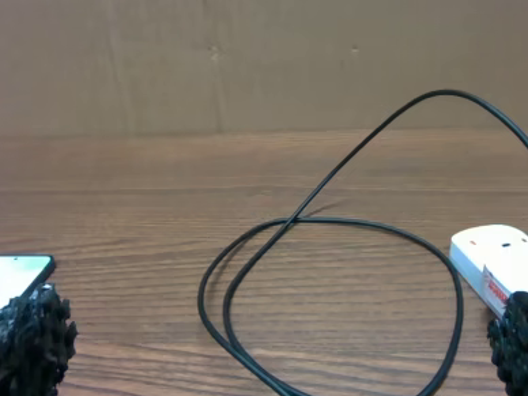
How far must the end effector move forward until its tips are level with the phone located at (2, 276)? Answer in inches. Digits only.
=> 8.9
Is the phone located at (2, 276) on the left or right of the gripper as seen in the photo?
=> left
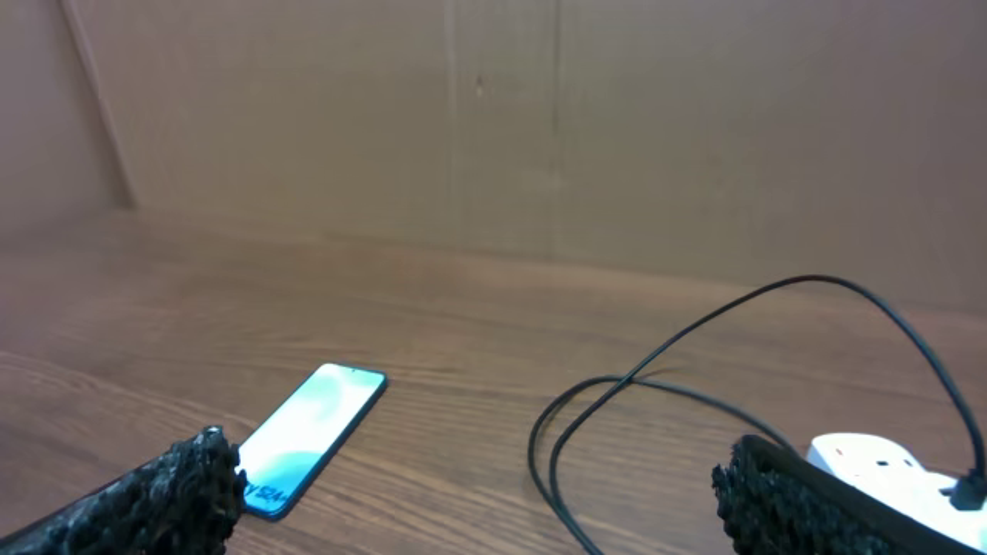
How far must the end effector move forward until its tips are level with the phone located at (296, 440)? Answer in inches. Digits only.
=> 9.5
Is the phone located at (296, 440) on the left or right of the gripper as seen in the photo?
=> left
